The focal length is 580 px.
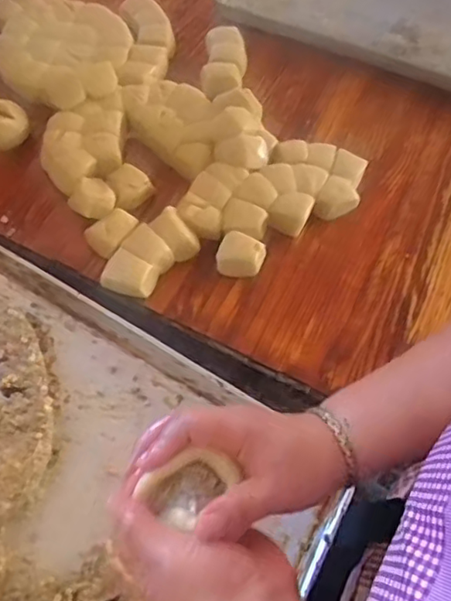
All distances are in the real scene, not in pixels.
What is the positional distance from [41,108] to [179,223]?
31.9cm

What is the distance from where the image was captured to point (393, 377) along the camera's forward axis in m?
0.44

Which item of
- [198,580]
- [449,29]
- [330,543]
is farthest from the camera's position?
[449,29]

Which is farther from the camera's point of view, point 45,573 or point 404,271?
point 404,271

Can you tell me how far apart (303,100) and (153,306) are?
1.500 feet

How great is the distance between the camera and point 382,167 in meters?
0.90

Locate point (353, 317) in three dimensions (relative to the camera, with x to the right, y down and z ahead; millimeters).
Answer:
(169, 22, 765)

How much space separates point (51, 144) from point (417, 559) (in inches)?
28.72

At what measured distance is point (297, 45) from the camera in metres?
0.95

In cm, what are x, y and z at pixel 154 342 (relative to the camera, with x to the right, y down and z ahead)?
(-8.7, 5.0, 72.2)

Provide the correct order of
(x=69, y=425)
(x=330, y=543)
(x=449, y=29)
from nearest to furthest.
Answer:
(x=330, y=543), (x=69, y=425), (x=449, y=29)

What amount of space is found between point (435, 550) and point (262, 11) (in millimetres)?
1076

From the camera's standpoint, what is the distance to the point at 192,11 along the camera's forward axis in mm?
1056

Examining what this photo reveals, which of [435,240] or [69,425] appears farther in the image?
[435,240]

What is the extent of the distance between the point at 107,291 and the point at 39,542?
299 mm

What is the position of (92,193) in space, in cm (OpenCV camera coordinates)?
(-18.0, -14.5, 78.1)

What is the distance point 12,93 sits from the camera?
90.0 cm

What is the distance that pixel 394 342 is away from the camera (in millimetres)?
747

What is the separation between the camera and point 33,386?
2.250ft

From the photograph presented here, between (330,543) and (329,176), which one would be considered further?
(329,176)

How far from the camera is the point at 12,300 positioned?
77.7 centimetres

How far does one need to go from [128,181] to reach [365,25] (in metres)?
0.65

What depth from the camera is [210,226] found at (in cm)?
78.4
